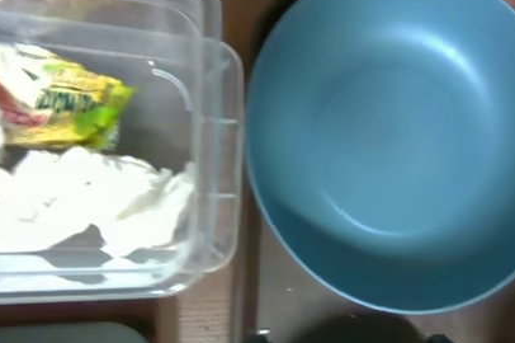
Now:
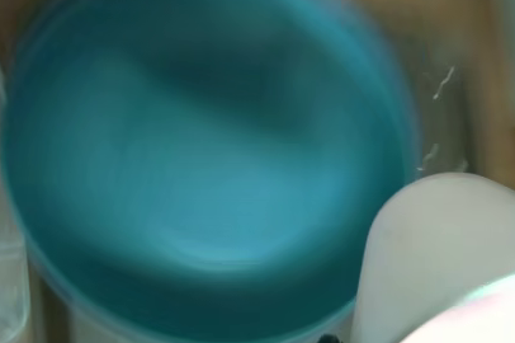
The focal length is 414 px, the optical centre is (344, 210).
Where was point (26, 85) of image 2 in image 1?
[266, 65]
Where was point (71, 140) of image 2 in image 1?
[282, 112]
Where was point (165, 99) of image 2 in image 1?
[351, 86]
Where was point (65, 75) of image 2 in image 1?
[288, 59]
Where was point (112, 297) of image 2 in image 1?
[299, 242]
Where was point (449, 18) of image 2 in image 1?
out of view
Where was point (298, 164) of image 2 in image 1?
[454, 154]
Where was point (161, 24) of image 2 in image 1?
[361, 22]
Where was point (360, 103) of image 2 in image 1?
out of view
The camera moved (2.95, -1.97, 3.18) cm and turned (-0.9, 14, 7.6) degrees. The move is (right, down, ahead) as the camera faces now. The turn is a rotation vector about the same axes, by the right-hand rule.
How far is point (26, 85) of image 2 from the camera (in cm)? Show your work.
Match in image 1: (266, 65)
Lens distortion: too large to triangulate
Depth by eye ≈ 17.2 cm
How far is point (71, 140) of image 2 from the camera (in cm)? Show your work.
Match in image 1: (282, 112)
Lens distortion: small
Without the rotation = (282, 112) rotated by (0.9, -14, -7.6) degrees = (158, 114)
Disparity in x = 158 − 71 = 87 px
Pixels from centre = 158 − 344 = -186 px
Depth = (focal length × move right − pixels from centre × move ahead) / disparity = (414 × 2.95 − (-186) × 3.18) / 87 = (1221.3 − (-591.48)) / 87 = 1812.78 / 87 = 20.8 cm
